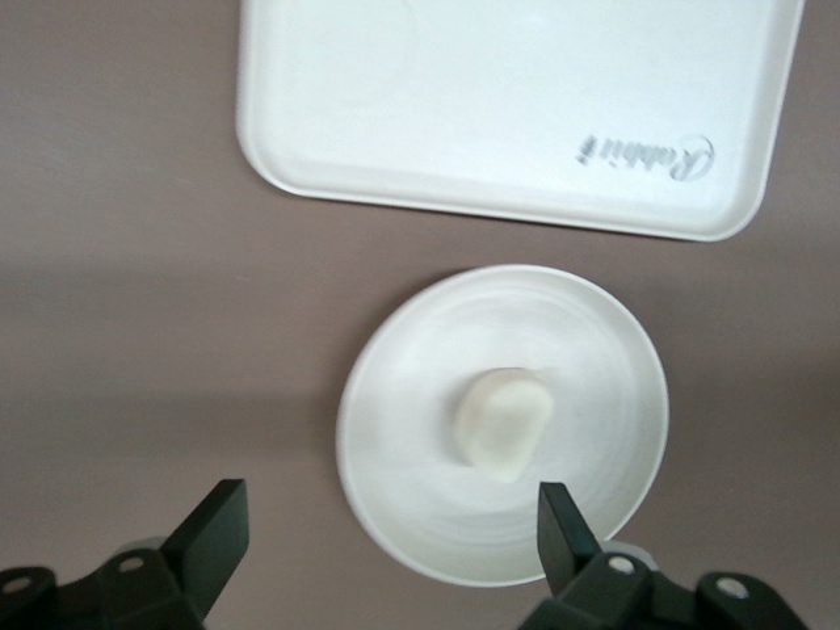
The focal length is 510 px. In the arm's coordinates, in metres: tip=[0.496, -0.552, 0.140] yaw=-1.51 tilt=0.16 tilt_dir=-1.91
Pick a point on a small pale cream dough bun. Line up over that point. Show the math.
Small pale cream dough bun: pixel (505, 410)
Spot straight below the gripper: (373, 399)
Offset right in the image ≈ 0.075 m
Offset up in the image ≈ -0.009 m
Image right, in the arm's axes = (cos(yaw), sin(yaw)) = (cos(-1.51), sin(-1.51)) = (0.061, -0.998)
Image up, in the arm's axes = (-sin(yaw), cos(yaw)) = (0.998, 0.061)
Move = offset right × image right + offset up × image up = 0.075 × (0.061, -0.998) + (-0.009) × (0.998, 0.061) = (-0.004, -0.075) m
Goal = tip + move = (0.496, -0.552) + (-0.004, -0.075) = (0.492, -0.627) m
Distance to move = √((-0.004)² + (-0.075)²) = 0.075 m
Lined up before the move (within 0.02 m)? 0.075 ≥ 0.02, so no
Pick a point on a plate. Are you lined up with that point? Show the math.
Plate: pixel (460, 525)
Spot straight below the gripper: (373, 399)
Offset right in the image ≈ 0.051 m
Offset up in the image ≈ -0.085 m
Image right, in the arm's axes = (cos(yaw), sin(yaw)) = (cos(-1.51), sin(-1.51)) = (0.061, -0.998)
Image up, in the arm's axes = (-sin(yaw), cos(yaw)) = (0.998, 0.061)
Move = offset right × image right + offset up × image up = 0.051 × (0.061, -0.998) + (-0.085) × (0.998, 0.061) = (-0.082, -0.056) m
Goal = tip + move = (0.496, -0.552) + (-0.082, -0.056) = (0.414, -0.608) m
Distance to move = √((-0.082)² + (-0.056)²) = 0.099 m
Lined up (within 0.02 m)? 0.099 ≥ 0.02, so no
